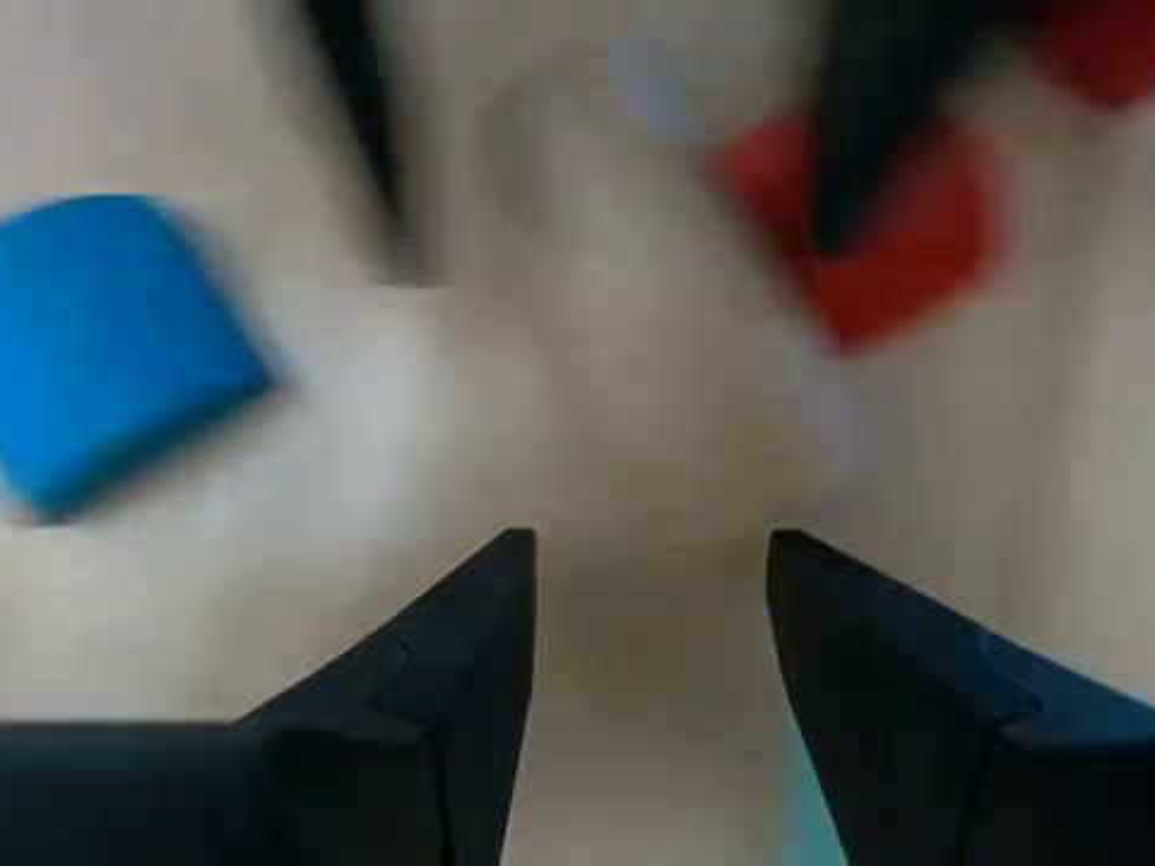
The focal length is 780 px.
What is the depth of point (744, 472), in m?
0.117
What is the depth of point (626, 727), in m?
0.113
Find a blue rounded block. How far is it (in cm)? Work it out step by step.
Position in the image: (75, 333)
Opposite edges: (5, 221), (158, 457)
Apparent size = √((158 - 5)² + (457 - 221)²) = 281 px
True size ≈ 3.3 cm
Depth = focal length · true size / apparent size = 780 · 3.3 / 281 = 9.2 cm
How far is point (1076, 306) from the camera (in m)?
0.125
